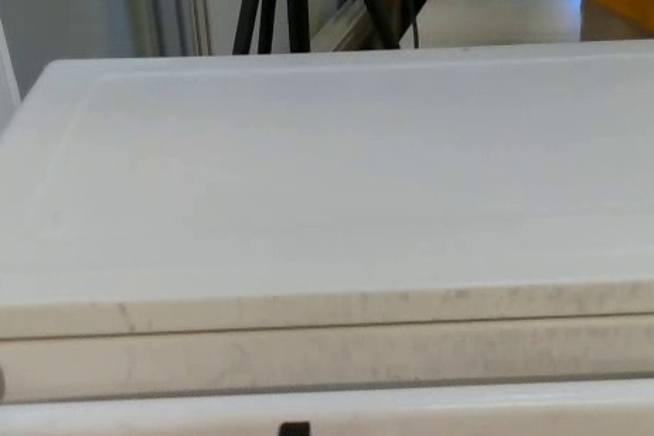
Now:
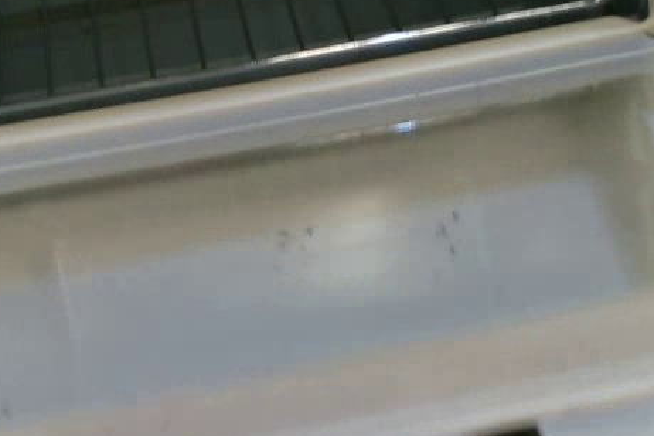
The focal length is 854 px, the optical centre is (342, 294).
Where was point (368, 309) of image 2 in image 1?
out of view
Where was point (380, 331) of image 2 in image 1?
out of view
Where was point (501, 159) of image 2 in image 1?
out of view
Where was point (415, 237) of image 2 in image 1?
out of view
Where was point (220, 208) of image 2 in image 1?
out of view
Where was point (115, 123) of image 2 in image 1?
out of view
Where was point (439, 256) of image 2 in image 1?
out of view
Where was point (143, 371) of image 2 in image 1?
out of view
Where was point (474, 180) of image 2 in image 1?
out of view
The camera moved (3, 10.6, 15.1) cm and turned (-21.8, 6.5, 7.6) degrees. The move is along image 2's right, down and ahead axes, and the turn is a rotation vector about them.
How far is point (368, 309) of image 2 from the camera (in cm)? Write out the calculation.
In image 1: out of view, so can't triangulate
Depth by eye ≈ 38.6 cm
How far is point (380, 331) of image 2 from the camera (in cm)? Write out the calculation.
In image 1: out of view, so can't triangulate
Depth by eye ≈ 37.8 cm
